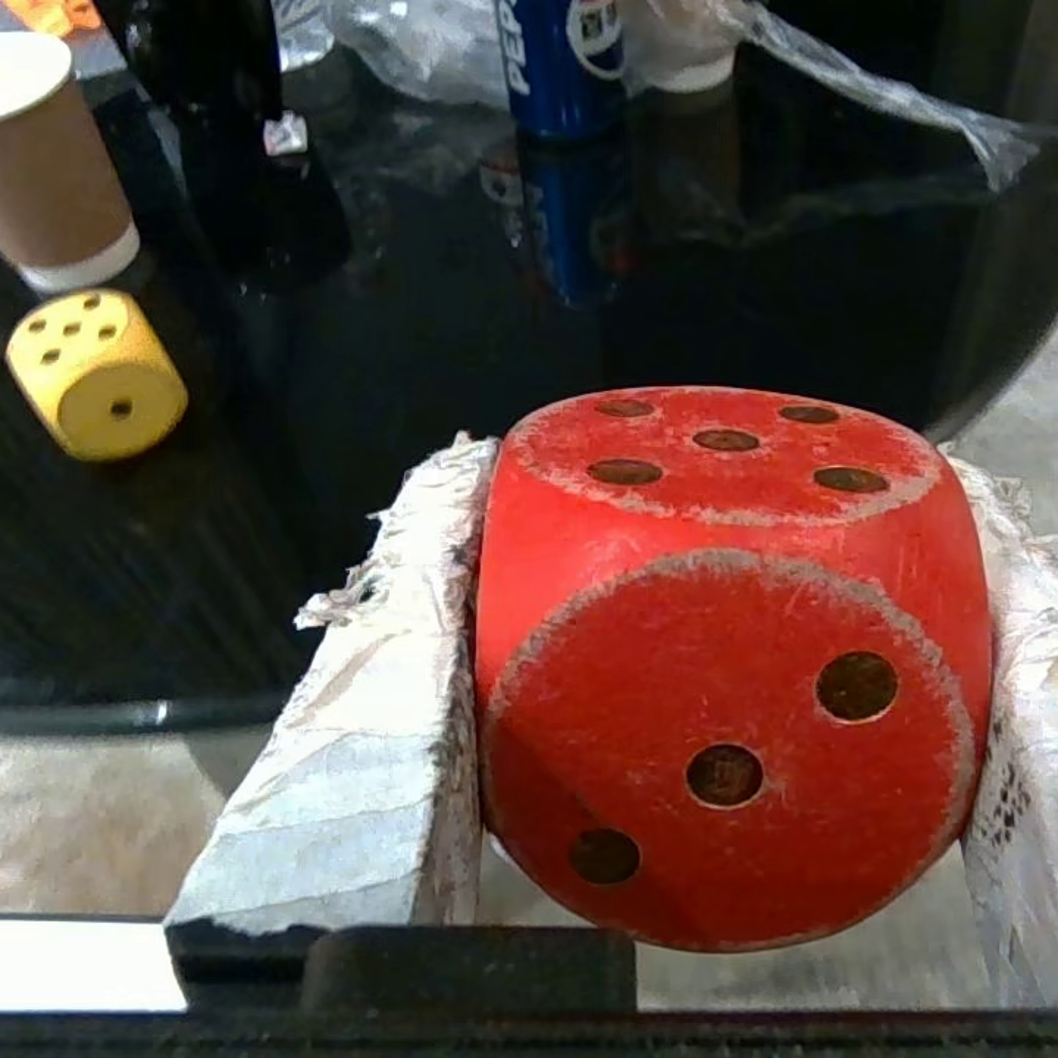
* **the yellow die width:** 0.052m
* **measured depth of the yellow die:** 0.362m
